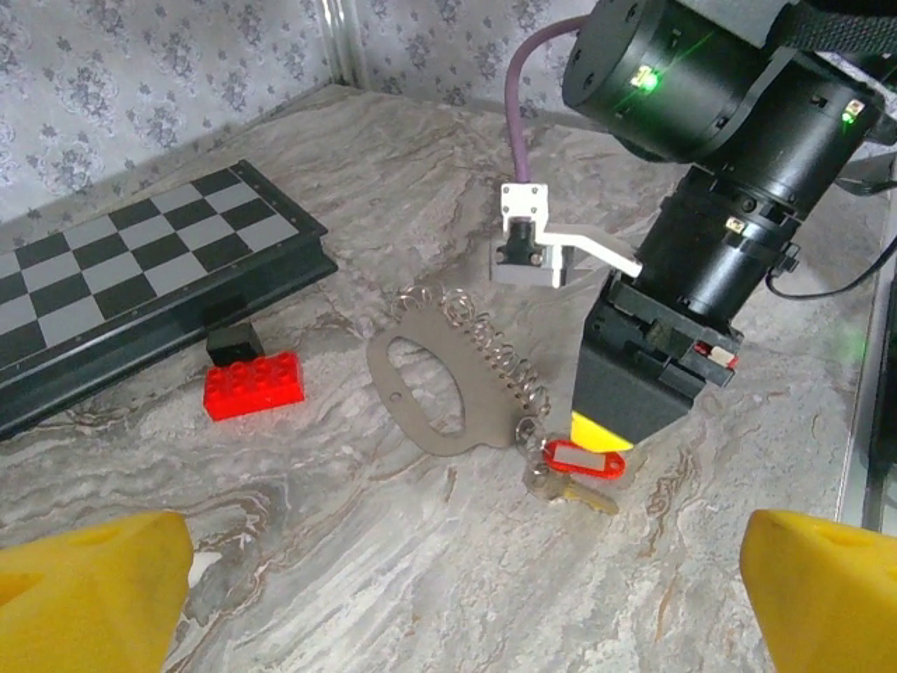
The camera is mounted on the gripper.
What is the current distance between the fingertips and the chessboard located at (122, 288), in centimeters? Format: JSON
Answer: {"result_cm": 42.7}
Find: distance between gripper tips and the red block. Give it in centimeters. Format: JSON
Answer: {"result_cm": 30.7}
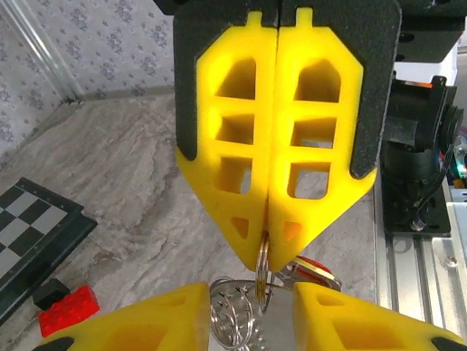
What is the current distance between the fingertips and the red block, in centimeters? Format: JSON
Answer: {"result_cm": 40.4}
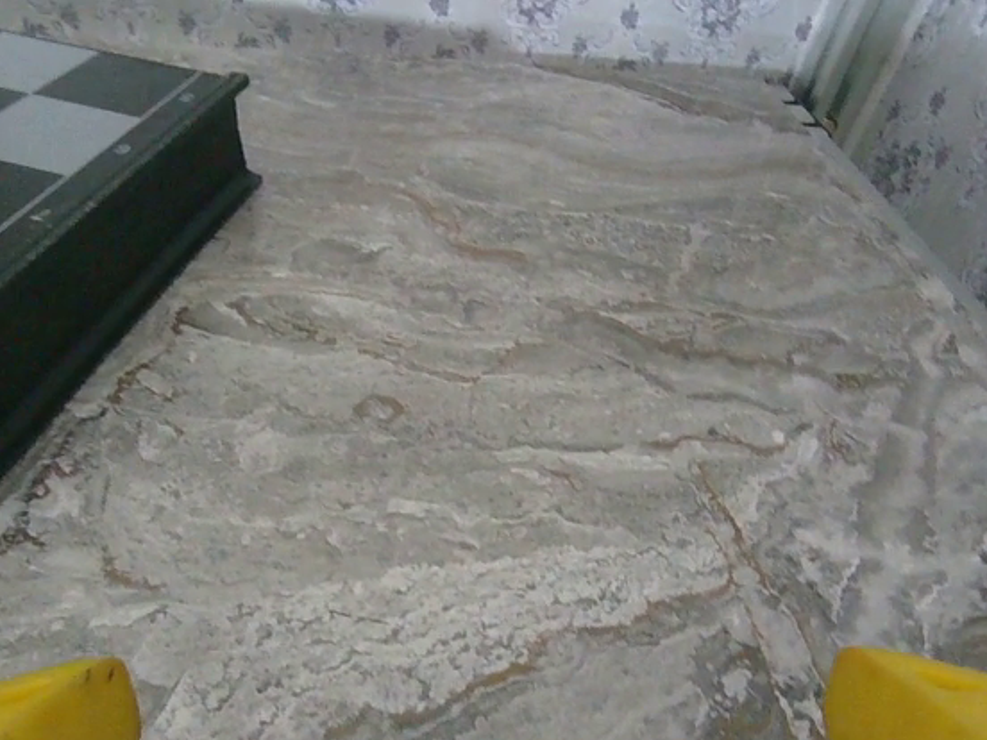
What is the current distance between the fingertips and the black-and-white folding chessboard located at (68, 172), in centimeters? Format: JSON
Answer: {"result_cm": 19.6}
